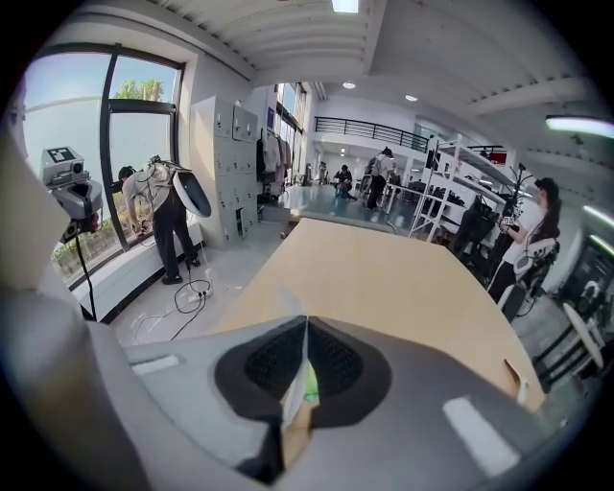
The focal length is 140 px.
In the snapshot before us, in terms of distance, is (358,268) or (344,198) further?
(344,198)

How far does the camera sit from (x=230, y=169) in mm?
1526

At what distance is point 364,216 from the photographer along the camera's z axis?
9.544 feet

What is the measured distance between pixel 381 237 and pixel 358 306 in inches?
21.10

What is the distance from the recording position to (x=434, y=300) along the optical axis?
380 millimetres

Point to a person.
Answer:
(172, 218)

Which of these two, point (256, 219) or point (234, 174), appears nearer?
point (234, 174)

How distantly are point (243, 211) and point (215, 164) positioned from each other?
0.79m

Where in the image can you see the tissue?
[290, 395]

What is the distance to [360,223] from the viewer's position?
2620 mm

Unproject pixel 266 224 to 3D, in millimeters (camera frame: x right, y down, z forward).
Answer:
(-794, -355, 2654)

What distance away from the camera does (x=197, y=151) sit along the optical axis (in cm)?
122.5

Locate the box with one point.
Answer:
[310, 387]

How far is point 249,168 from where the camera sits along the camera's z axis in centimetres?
188.2

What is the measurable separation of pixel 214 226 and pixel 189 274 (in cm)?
65.6

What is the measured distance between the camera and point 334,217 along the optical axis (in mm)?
2644

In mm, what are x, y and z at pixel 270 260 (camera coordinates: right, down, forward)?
(-136, 59, 502)

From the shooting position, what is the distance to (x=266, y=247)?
77.84 inches

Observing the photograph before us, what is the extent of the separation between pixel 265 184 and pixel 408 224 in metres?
3.31

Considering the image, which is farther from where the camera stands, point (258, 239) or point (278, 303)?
point (258, 239)
